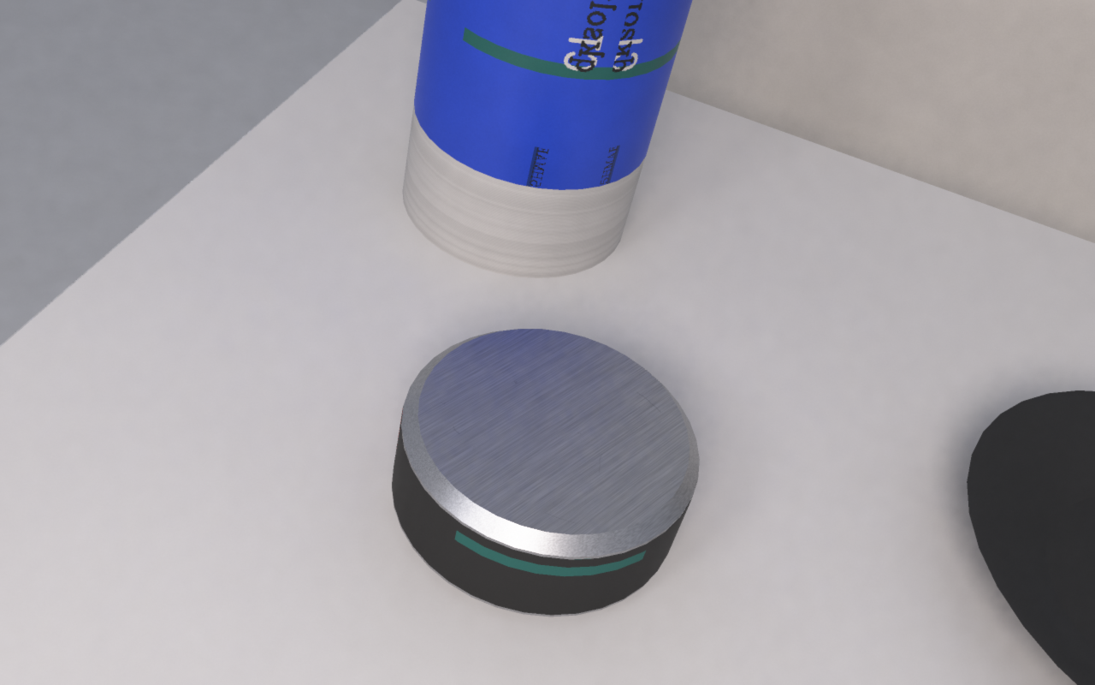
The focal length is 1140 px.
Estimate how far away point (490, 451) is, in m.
0.31
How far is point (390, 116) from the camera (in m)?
0.48
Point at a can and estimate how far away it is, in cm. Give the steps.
Position in the image: (542, 471)
Endpoints: (398, 436), (687, 509)
Apparent size = √((687 − 398)² + (509 − 436)²) = 298 px
Physical size ≈ 8.0 cm
Depth = focal length × physical size ÷ apparent size = 1140 × 8.0 ÷ 298 = 30.6 cm
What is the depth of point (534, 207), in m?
0.40
